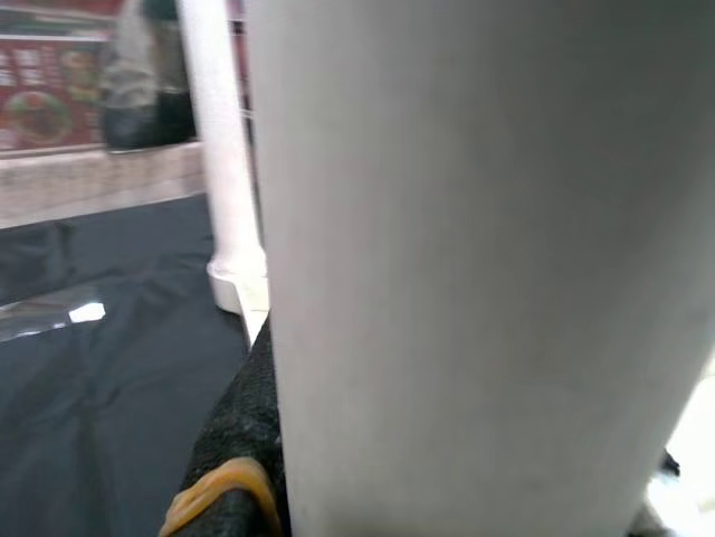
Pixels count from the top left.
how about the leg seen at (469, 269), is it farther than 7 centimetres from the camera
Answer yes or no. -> No.
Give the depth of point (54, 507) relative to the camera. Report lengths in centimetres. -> Around 18.7 centimetres.
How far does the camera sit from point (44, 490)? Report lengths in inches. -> Around 7.6 inches.
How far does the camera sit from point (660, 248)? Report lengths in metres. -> Around 0.051 metres.
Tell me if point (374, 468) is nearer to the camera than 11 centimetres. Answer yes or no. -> Yes.
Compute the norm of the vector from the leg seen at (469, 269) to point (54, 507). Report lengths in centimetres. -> Around 22.0 centimetres.
